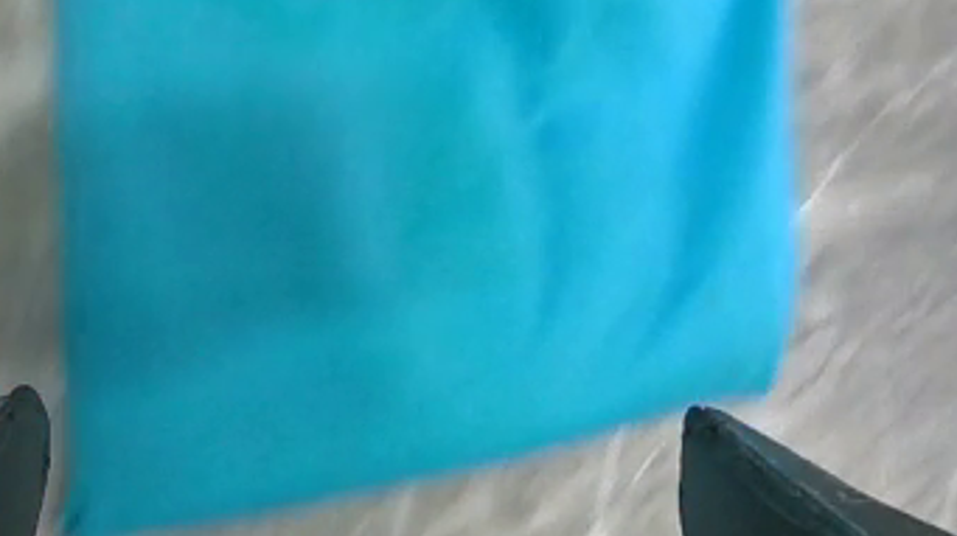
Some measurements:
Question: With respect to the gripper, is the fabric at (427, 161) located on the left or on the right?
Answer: right

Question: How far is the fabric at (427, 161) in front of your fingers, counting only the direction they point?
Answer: 0.113 meters

